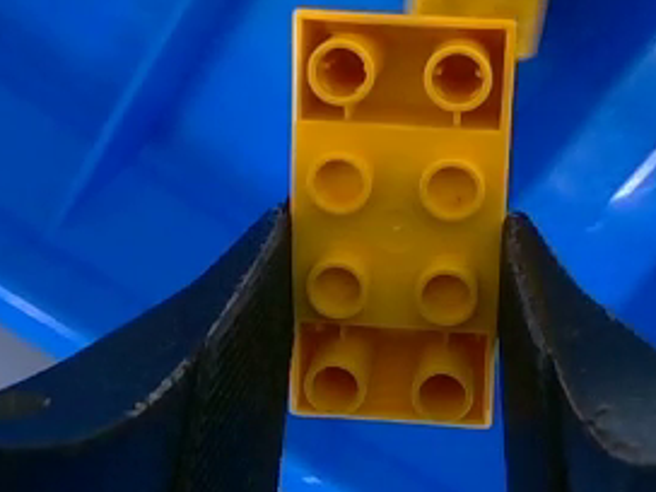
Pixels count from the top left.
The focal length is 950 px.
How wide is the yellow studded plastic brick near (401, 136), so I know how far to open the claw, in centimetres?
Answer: ~3.0 centimetres
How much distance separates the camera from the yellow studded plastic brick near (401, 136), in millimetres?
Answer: ~135 millimetres
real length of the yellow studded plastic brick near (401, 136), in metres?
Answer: ~0.057 metres
